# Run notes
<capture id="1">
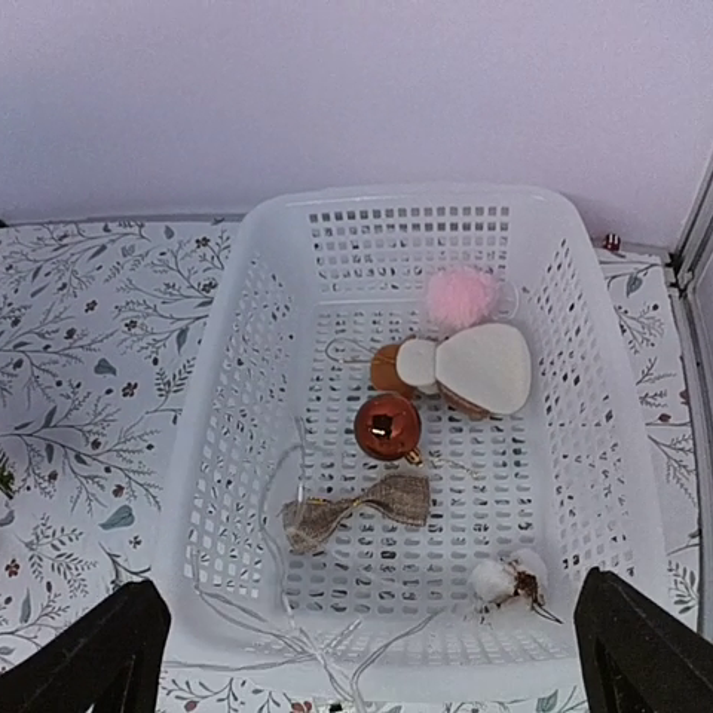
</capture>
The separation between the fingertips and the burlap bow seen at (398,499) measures 25.6 cm.
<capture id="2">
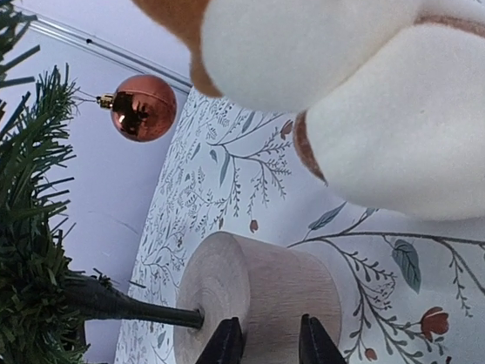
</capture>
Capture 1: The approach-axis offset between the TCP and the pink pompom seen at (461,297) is 31.0 cm.
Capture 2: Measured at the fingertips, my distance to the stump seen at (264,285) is 1.8 cm.
